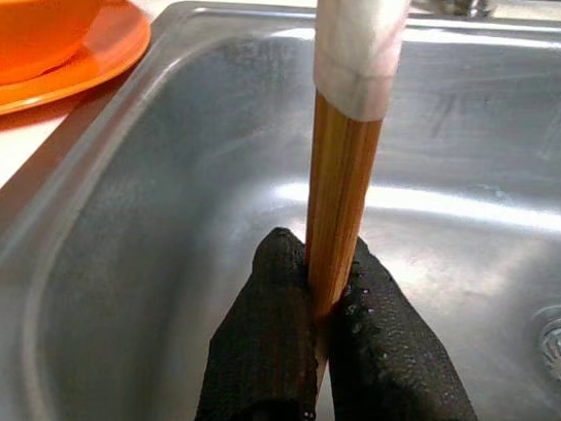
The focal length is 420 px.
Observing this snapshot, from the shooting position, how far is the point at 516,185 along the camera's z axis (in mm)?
427

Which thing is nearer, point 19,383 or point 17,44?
point 19,383

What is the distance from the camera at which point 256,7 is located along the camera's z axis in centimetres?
37.2

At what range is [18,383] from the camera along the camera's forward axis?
0.123m

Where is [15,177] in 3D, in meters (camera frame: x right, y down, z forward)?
(-0.123, -0.015, 0.192)

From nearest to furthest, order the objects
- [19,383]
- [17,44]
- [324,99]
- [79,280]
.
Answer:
[324,99]
[19,383]
[79,280]
[17,44]

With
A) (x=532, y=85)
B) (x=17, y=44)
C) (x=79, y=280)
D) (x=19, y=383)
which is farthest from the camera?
(x=532, y=85)

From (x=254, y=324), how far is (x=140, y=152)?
0.210m

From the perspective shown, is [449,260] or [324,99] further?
[449,260]

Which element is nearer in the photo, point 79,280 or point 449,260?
point 79,280

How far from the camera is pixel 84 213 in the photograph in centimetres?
19.1

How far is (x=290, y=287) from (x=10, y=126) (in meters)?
0.220

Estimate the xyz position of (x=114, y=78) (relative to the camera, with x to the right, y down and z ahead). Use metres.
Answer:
(-0.105, -0.083, 0.262)

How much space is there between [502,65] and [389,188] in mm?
155

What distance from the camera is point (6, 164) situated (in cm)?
19.9

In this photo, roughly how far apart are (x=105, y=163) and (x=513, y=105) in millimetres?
349

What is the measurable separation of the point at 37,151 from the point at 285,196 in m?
0.260

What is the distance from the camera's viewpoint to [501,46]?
0.347 m

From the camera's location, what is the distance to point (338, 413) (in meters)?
0.068

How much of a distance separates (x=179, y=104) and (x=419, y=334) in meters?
0.267

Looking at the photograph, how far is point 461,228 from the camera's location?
1.435ft

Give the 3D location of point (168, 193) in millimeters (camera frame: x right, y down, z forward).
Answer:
(-79, -12, 291)

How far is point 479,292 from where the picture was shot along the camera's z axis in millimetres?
397
